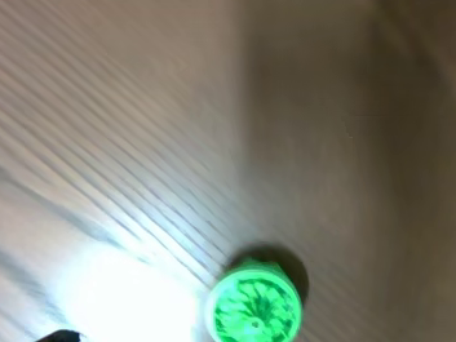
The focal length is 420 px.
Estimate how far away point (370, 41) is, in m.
0.23
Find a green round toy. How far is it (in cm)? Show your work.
Pixel: (253, 303)
Edge pixels: (206, 310), (301, 310)
Span in the image = 301 - 206 = 95 px
Real span ≈ 5.1 cm
Depth = focal length · real span / span in the image = 420 · 5.1 / 95 = 22.5 cm
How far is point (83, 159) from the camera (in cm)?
22.6
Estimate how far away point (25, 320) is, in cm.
24.0
